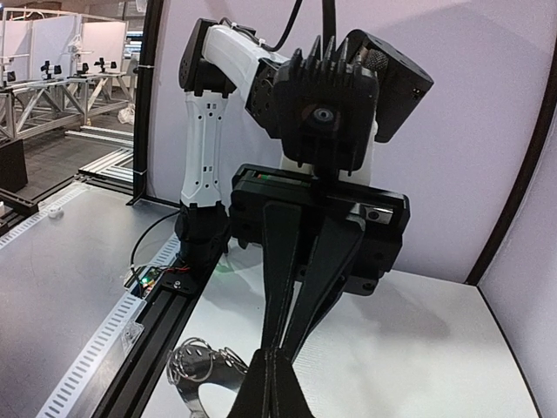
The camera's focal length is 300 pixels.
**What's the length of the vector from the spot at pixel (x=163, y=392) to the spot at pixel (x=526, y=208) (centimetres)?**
91.8 centimetres

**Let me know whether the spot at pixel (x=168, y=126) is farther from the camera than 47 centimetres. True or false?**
true

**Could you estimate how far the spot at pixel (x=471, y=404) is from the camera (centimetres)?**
36.4 centimetres

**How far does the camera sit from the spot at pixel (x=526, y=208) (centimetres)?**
60.4 centimetres

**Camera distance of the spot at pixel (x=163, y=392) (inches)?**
13.3 inches

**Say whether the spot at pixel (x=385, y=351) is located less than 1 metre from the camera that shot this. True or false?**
true

